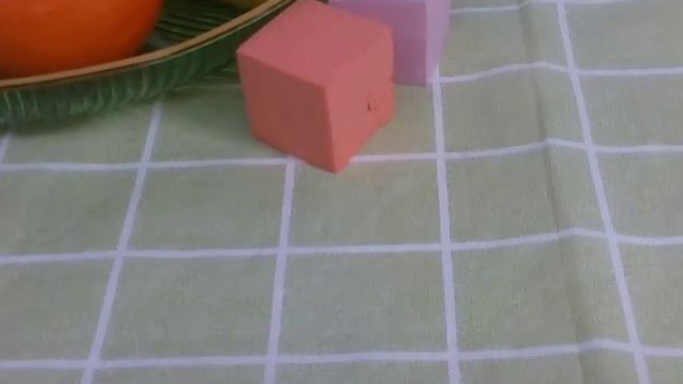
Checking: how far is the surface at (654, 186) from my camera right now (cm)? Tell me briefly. The surface at (654, 186) appears at a camera distance of 29.9 centimeters.
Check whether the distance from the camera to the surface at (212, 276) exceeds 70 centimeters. No.
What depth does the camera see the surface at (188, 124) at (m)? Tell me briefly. Along the camera's viewing axis, the surface at (188, 124) is 0.337 meters out.
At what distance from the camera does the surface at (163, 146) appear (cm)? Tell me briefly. The camera sees the surface at (163, 146) at a depth of 33.0 centimeters.
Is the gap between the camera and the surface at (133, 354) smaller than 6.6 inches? No.
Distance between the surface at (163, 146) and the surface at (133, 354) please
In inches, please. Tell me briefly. The distance of the surface at (163, 146) from the surface at (133, 354) is about 3.3 inches.
